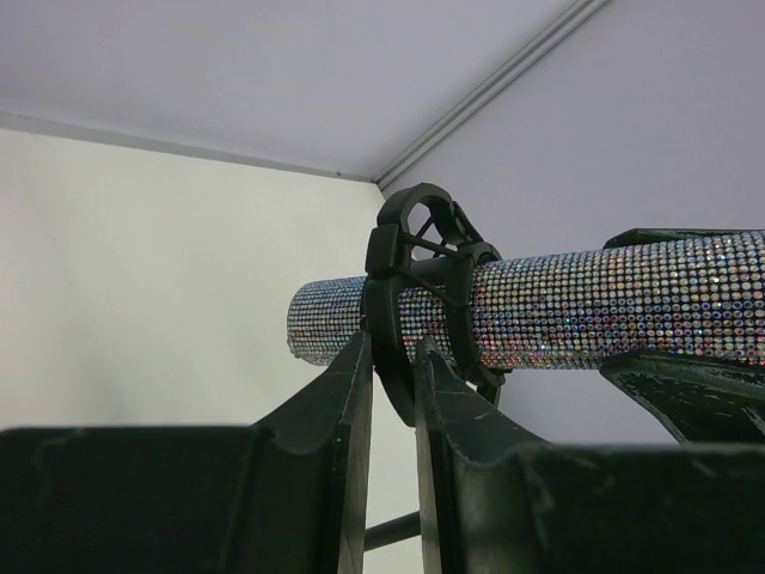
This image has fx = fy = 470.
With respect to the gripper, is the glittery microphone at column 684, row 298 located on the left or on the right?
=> right
